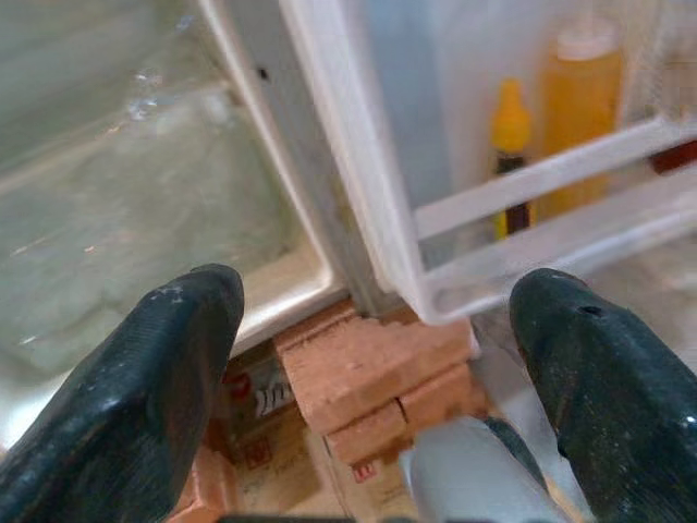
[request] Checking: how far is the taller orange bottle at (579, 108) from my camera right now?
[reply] Its depth is about 314 mm.
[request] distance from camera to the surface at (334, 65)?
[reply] Approximately 242 mm.
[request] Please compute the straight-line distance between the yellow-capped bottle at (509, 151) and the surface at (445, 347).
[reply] Roughly 221 mm in a straight line.
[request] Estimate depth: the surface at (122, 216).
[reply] It's roughly 474 mm from the lens.
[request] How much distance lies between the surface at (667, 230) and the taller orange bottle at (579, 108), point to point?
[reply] Estimated: 123 mm.
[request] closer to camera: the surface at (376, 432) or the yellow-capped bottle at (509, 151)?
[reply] The yellow-capped bottle at (509, 151) is the nearer one.
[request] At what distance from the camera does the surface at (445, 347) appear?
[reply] The depth is 472 mm.
